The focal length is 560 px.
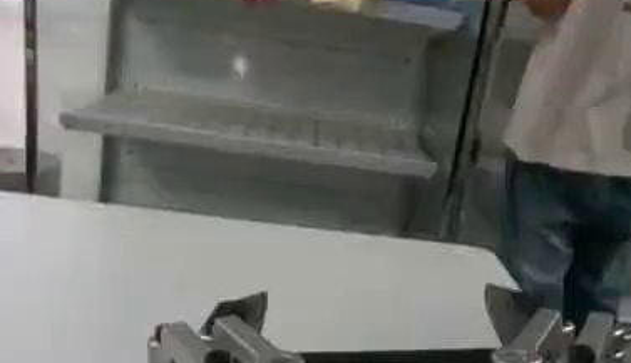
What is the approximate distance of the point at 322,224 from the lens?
1.754 m

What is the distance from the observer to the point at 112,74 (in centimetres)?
166.0

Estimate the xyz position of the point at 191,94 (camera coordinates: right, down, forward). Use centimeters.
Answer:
(-36.3, -25.8, 169.1)

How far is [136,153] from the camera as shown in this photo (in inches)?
67.65

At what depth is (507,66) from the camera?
1.232m

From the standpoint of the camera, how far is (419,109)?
5.478ft

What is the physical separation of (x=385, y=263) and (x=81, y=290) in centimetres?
29.7

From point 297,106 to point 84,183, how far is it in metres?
0.629

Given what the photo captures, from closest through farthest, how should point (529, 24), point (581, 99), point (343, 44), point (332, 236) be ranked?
point (332, 236)
point (581, 99)
point (529, 24)
point (343, 44)

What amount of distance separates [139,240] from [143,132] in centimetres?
81.2

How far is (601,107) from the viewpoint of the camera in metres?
0.886

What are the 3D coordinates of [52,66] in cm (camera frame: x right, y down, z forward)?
(-58.4, -25.8, 129.7)

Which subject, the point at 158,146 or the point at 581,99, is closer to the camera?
the point at 581,99

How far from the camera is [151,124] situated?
1345 millimetres

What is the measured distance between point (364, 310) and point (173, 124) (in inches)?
38.68

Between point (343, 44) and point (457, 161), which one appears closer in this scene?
point (457, 161)

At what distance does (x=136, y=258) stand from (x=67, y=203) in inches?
6.56

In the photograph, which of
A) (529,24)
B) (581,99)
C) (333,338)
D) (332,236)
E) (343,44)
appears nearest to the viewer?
(333,338)

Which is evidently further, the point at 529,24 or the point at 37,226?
the point at 529,24

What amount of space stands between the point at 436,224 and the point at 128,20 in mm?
1047

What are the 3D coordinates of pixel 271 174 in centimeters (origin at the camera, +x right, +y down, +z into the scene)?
(-12.9, -2.0, 171.9)

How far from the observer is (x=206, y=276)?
525 mm

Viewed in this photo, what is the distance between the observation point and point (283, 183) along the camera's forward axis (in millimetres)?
1724
